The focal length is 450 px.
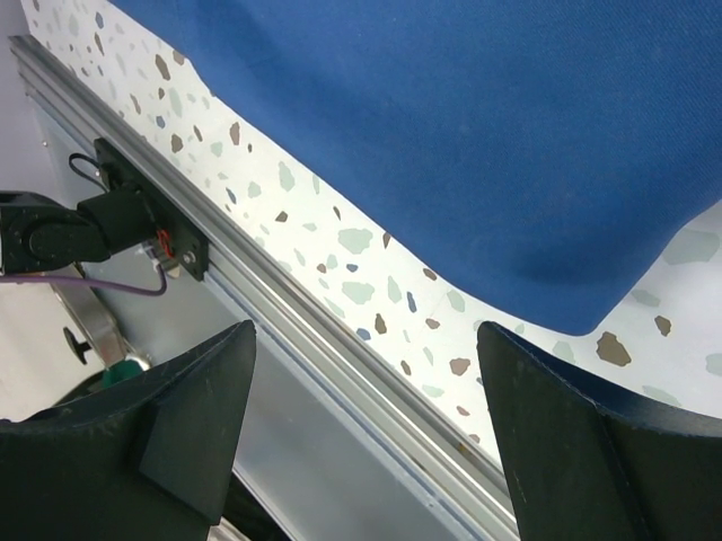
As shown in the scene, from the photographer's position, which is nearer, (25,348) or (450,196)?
(450,196)

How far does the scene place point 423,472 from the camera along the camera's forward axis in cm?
38.7

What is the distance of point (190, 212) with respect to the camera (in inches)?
17.44

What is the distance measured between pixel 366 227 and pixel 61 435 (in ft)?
0.80

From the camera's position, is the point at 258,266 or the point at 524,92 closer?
the point at 524,92

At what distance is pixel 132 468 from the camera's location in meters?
0.07

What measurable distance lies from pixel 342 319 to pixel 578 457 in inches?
11.44

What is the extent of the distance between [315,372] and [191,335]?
27.1 cm

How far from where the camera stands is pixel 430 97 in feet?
0.56

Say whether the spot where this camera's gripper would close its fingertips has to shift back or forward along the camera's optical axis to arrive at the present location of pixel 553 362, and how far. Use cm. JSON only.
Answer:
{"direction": "back", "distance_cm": 4.5}

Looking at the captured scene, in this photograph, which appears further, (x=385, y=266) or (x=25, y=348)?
(x=25, y=348)

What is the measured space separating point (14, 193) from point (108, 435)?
455 millimetres

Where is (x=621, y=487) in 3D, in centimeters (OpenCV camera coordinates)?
(3.7, 3.1, 6.4)

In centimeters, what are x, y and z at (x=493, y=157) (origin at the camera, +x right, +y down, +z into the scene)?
(4.6, -4.5, 16.4)

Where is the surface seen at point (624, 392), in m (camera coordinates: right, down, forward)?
(0.050, 0.023, 0.087)

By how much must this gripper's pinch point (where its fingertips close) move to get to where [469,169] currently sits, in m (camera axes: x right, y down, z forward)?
(0.040, -0.059, 0.021)

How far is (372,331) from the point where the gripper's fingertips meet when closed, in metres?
0.19

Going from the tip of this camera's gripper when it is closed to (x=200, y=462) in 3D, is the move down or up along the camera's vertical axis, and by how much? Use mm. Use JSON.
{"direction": "down", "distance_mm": 24}

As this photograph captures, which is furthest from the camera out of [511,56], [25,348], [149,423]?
[25,348]

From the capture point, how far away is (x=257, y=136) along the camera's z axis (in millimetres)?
322

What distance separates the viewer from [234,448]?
0.12 m

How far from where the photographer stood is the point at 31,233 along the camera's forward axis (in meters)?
0.38

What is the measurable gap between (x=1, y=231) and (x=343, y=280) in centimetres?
29.3

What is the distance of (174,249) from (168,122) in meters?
0.15

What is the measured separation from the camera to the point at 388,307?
1.038 feet

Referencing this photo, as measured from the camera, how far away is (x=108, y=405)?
7.8 centimetres

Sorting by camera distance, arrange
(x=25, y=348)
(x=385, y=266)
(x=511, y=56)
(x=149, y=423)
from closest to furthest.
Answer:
(x=149, y=423) → (x=511, y=56) → (x=385, y=266) → (x=25, y=348)
